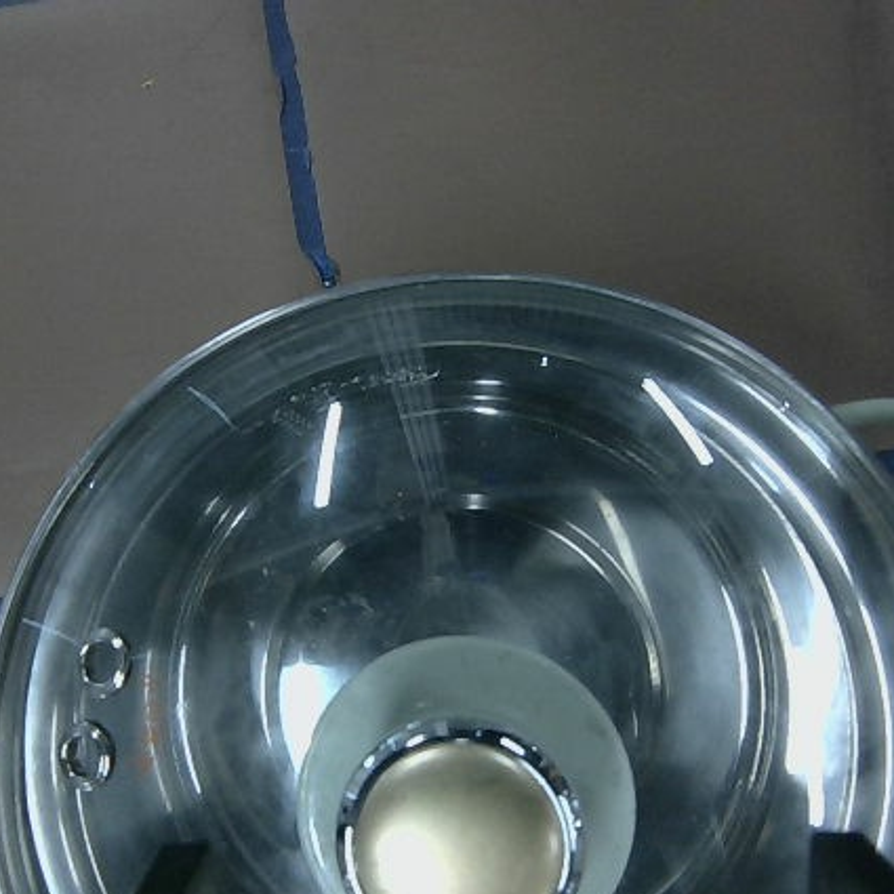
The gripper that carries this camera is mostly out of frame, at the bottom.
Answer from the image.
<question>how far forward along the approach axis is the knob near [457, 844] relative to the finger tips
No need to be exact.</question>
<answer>12mm</answer>
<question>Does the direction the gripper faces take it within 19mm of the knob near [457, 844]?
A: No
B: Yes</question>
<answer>B</answer>
